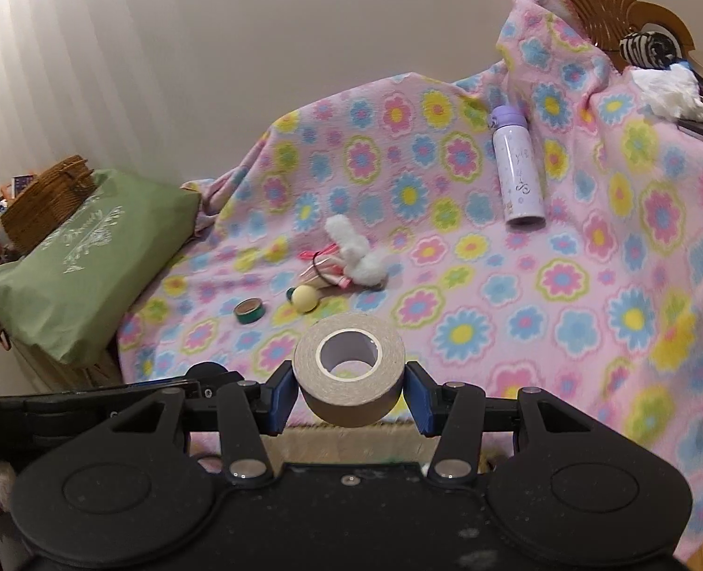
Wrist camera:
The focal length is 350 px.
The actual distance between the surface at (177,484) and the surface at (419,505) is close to 4.1 centimetres.
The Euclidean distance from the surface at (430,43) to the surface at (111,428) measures 63.8 centimetres.
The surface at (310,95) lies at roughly 57.9 centimetres from the camera.
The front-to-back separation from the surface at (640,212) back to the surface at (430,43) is 21.8 centimetres.
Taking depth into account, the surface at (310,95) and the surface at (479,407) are 63.9 centimetres apart.
